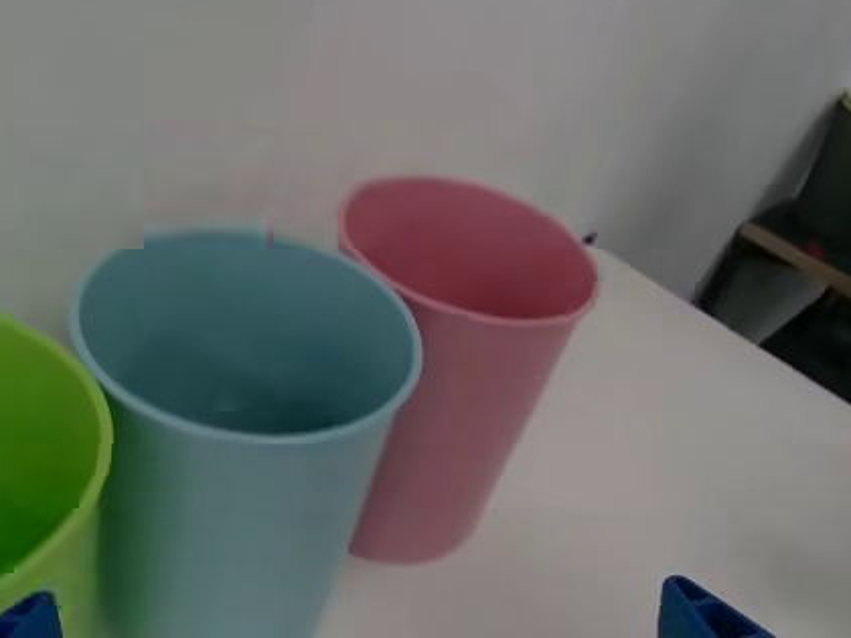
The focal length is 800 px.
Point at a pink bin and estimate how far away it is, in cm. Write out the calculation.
Pixel: (493, 300)
Edge pixels: (465, 184), (478, 518)
Apparent span = √((478 - 465)² + (518 - 184)²) = 334 px
Actual span ≈ 23.6 cm
Depth = focal length · actual span / apparent span = 800 · 23.6 / 334 = 56.5 cm
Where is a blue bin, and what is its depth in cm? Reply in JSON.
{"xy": [250, 416], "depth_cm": 50.6}
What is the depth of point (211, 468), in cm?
32.2
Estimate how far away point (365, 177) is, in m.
0.659
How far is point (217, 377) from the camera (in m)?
0.489
